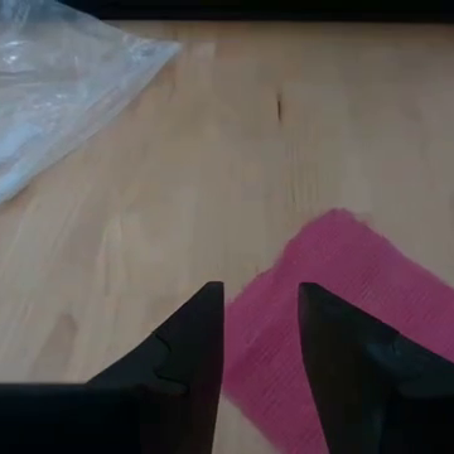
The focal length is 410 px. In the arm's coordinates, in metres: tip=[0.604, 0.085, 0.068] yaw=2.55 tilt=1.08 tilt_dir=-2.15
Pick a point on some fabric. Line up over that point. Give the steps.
Fabric: pixel (339, 256)
Where the gripper would land: (255, 380)
Error right in the image: about 0.041 m
Error up in the image: about 0.053 m
Image right, in the arm's axes = (cos(yaw), sin(yaw)) = (cos(2.55), sin(2.55)) = (-0.830, 0.558)
Image up, in the arm's axes = (-sin(yaw), cos(yaw)) = (-0.558, -0.830)
Move = error right * image right + error up * image up = 0.041 * (-0.830, 0.558) + 0.053 * (-0.558, -0.830) = (-0.064, -0.021) m
New position = tip + move = (0.604, 0.085) + (-0.064, -0.021) = (0.540, 0.064) m
Length of the move = sqrt((-0.064)^2 + (-0.021)^2) = 0.067 m
Lined up before moving (within 0.02 m)? 0.067 >= 0.02, so no
